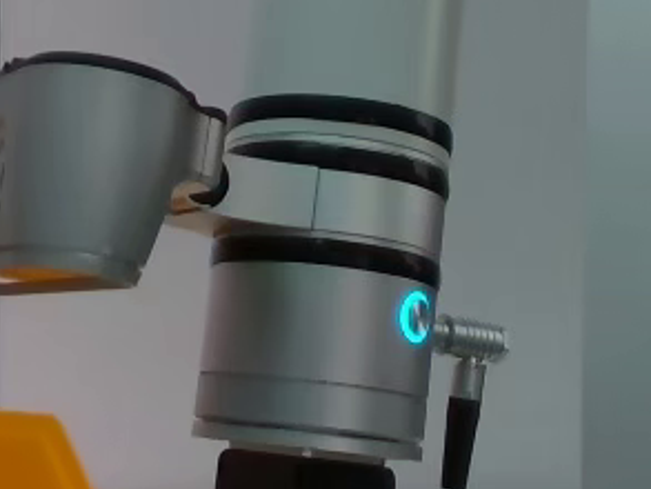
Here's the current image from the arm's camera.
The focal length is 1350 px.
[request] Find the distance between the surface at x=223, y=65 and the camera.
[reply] Estimated at 89.7 centimeters.
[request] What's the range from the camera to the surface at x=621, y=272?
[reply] The depth is 274.2 centimeters.
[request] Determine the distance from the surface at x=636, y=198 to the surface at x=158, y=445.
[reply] approx 197.3 centimeters
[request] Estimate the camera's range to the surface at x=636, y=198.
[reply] Estimated at 272.8 centimeters.
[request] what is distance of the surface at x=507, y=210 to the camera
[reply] 87.3 centimeters or so.
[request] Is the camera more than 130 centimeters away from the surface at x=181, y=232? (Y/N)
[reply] N
